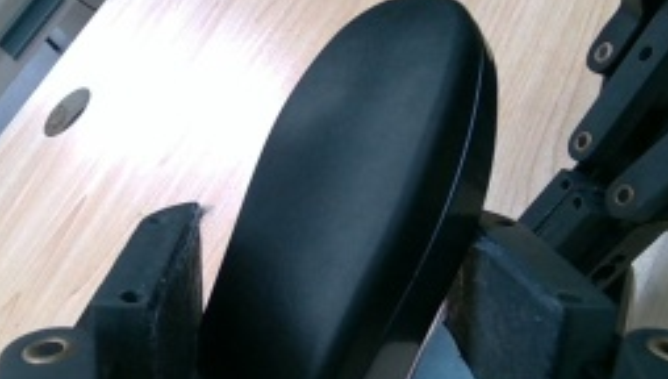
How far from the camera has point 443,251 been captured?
0.268ft

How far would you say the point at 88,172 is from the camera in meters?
0.369

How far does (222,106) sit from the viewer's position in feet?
1.117

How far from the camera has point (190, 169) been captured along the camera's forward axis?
12.54 inches

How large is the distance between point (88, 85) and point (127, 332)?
16.88 inches

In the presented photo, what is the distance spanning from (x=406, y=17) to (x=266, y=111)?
233 mm

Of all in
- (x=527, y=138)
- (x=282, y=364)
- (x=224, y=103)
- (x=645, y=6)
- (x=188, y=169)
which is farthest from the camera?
(x=224, y=103)

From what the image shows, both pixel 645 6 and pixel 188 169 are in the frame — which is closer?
pixel 645 6

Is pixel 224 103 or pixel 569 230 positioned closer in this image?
pixel 569 230

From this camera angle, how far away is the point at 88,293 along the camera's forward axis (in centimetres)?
29.7

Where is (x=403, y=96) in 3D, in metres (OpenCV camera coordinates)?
(0.010, -0.013, 0.084)

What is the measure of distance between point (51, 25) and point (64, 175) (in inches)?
48.64

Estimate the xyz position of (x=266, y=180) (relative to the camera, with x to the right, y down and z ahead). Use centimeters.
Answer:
(-1.1, -0.1, 9.4)

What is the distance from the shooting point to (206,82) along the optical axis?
364mm

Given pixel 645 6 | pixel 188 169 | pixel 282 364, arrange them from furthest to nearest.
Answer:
pixel 188 169 → pixel 645 6 → pixel 282 364

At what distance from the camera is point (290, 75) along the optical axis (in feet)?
1.073

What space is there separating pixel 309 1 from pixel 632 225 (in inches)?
10.69

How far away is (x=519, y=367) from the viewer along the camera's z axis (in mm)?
79

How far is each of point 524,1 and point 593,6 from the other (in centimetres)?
3.1

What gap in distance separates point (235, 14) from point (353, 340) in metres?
0.360

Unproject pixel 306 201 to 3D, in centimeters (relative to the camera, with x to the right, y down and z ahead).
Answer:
(-0.4, 0.2, 8.7)

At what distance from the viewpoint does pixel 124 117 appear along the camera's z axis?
0.389m
